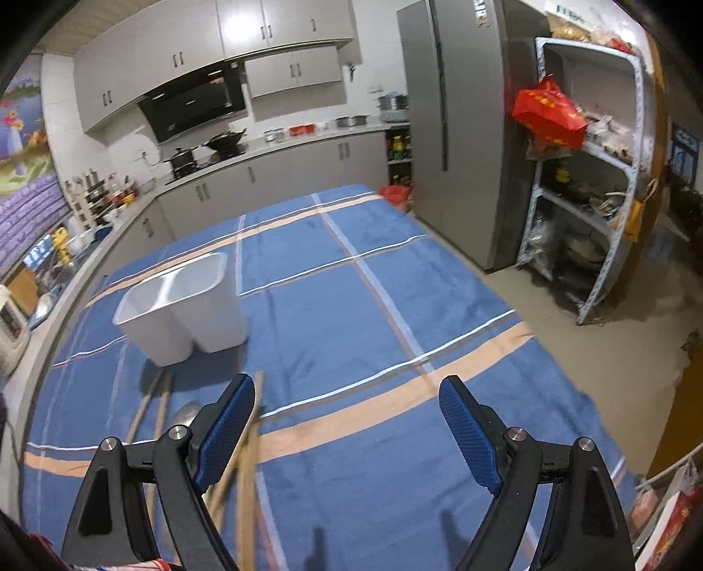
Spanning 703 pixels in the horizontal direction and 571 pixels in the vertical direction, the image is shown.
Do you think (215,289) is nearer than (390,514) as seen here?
No

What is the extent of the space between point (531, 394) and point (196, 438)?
26.3 cm

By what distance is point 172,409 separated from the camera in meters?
0.242

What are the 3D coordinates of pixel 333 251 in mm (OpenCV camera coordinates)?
(-22, -83, 424)

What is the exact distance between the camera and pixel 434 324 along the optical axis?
0.286 m

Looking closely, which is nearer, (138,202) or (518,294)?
(518,294)

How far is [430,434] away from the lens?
0.655ft

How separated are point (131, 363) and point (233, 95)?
94.16 inches

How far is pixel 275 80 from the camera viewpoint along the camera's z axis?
159.3 cm

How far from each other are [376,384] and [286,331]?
0.414 ft

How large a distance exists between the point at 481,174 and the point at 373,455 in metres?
1.482

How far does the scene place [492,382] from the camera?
221mm

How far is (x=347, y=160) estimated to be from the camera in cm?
202.7

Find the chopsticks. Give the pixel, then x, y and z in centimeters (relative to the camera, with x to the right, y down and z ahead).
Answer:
(246, 448), at (-9.1, 13.2, 20.8)

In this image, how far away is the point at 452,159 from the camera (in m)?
1.373

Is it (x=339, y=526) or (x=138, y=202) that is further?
(x=138, y=202)

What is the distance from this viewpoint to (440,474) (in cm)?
17.3

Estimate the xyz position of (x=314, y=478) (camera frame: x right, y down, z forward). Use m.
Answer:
(-0.027, 0.142, 0.185)

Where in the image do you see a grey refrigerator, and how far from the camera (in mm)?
(457,132), 1214 mm
